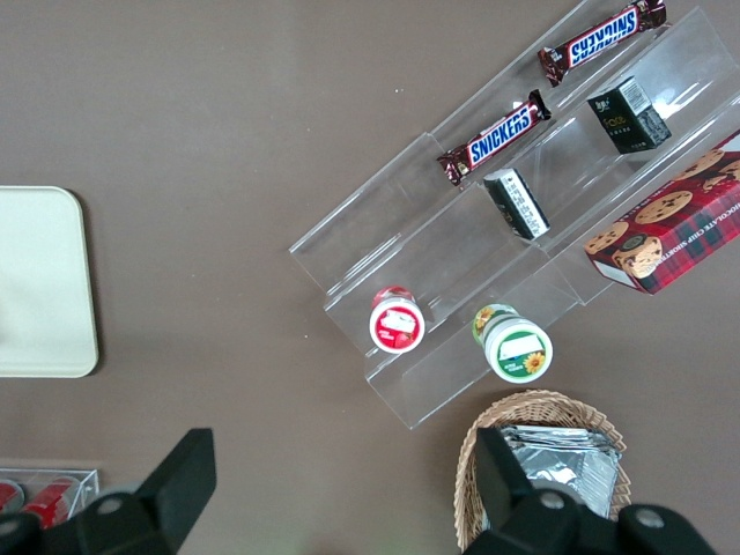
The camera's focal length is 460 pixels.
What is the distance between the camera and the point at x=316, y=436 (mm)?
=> 637
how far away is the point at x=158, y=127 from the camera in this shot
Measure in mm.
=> 555
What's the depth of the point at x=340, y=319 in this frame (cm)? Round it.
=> 59
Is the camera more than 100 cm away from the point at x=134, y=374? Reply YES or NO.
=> NO
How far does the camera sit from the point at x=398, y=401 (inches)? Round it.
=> 23
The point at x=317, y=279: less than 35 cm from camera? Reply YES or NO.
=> NO
